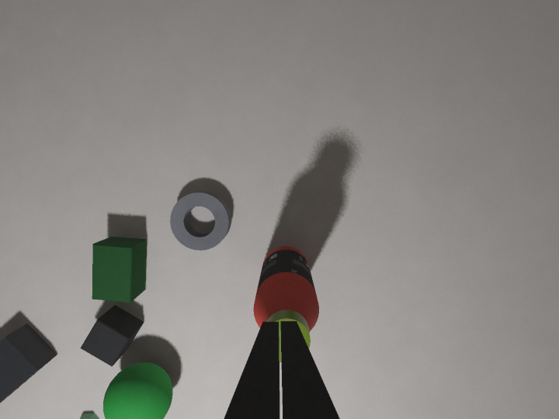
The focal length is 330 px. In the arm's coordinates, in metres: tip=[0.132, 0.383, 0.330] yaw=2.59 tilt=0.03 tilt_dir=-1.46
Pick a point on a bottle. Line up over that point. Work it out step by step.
Bottle: pixel (286, 292)
Spot straight below the gripper: (282, 224)
Gap right in the image ≈ 0.003 m
Gap up in the image ≈ -0.028 m
Image right, in the arm's axes = (cos(yaw), sin(yaw)) = (cos(2.59), sin(2.59)) = (-0.852, 0.524)
Image up, in the arm's axes = (-sin(yaw), cos(yaw)) = (-0.524, -0.852)
Move = gap right × image right + gap up × image up = 0.003 × (-0.852, 0.524) + (-0.028) × (-0.524, -0.852) = (0.012, 0.025) m
New position = tip + move = (0.132, 0.383) + (0.012, 0.025) = (0.144, 0.408) m
Distance to move = √(0.012² + 0.025²) = 0.028 m
Lined up already (within 0.02 m)? 0.028 ≥ 0.02, so no
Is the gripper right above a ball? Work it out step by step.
Ball: pixel (139, 393)
Spot straight below the gripper: (282, 224)
Gap right in the image ≈ -0.140 m
Gap up in the image ≈ -0.153 m
Image right, in the arm's axes = (cos(yaw), sin(yaw)) = (cos(2.59), sin(2.59)) = (-0.852, 0.524)
Image up, in the arm's axes = (-sin(yaw), cos(yaw)) = (-0.524, -0.852)
Move = gap right × image right + gap up × image up = -0.140 × (-0.852, 0.524) + (-0.153) × (-0.524, -0.852) = (0.199, 0.057) m
New position = tip + move = (0.132, 0.383) + (0.199, 0.057) = (0.331, 0.440) m
Distance to move = √(0.199² + 0.057²) = 0.207 m
Lined up (within 0.02 m)? 0.207 ≥ 0.02, so no
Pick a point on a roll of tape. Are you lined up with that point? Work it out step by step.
Roll of tape: pixel (185, 227)
Spot straight below the gripper: (282, 224)
Gap right in the image ≈ -0.099 m
Gap up in the image ≈ 0.001 m
Image right, in the arm's axes = (cos(yaw), sin(yaw)) = (cos(2.59), sin(2.59)) = (-0.852, 0.524)
Image up, in the arm's axes = (-sin(yaw), cos(yaw)) = (-0.524, -0.852)
Move = gap right × image right + gap up × image up = -0.099 × (-0.852, 0.524) + 0.001 × (-0.524, -0.852) = (0.084, -0.053) m
New position = tip + move = (0.132, 0.383) + (0.084, -0.053) = (0.216, 0.330) m
Distance to move = √(0.084² + (-0.053)²) = 0.099 m
Lined up (within 0.02 m)? 0.099 ≥ 0.02, so no
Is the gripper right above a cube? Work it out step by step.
Cube: pixel (112, 335)
Spot straight below the gripper: (282, 224)
Gap right in the image ≈ -0.173 m
Gap up in the image ≈ -0.104 m
Image right, in the arm's axes = (cos(yaw), sin(yaw)) = (cos(2.59), sin(2.59)) = (-0.852, 0.524)
Image up, in the arm's axes = (-sin(yaw), cos(yaw)) = (-0.524, -0.852)
Move = gap right × image right + gap up × image up = -0.173 × (-0.852, 0.524) + (-0.104) × (-0.524, -0.852) = (0.202, -0.002) m
New position = tip + move = (0.132, 0.383) + (0.202, -0.002) = (0.334, 0.381) m
Distance to move = √(0.202² + (-0.002)²) = 0.202 m
Lined up (within 0.02 m)? 0.202 ≥ 0.02, so no
